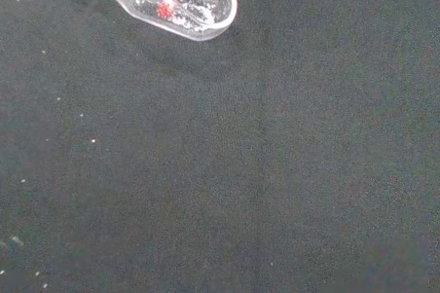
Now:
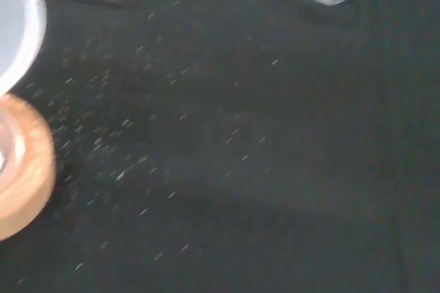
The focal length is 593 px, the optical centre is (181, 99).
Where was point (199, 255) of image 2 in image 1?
out of view
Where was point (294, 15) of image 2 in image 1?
[138, 58]
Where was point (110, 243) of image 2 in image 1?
out of view
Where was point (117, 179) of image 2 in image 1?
out of view
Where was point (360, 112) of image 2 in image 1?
[218, 222]
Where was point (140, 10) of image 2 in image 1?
out of view
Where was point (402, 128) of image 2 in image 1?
[281, 249]
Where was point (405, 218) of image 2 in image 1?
out of view
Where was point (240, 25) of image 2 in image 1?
[47, 77]
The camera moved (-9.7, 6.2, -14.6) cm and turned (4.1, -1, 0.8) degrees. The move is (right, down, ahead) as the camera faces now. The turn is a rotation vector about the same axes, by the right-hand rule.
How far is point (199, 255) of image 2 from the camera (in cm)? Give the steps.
Match in image 1: out of view, so can't triangulate
Depth by eye ~ 32.7 cm
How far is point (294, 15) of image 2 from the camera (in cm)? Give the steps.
Match in image 1: (138, 58)
Lens distortion: small
Without the rotation = (138, 58) rotated by (-4.1, 1, -0.8) degrees = (148, 101)
Parallax in x = 148 - 294 = -146 px
Pixels from centre = 148 - 181 = -33 px
Depth = (focal length * move right - pixels from centre * move ahead) / parallax = (593 * (-9.7) - (-33) * (-14.6)) / (-146) = (-5752.1 - 481.8) / (-146) = -6233.9 / (-146) = 42.7 cm
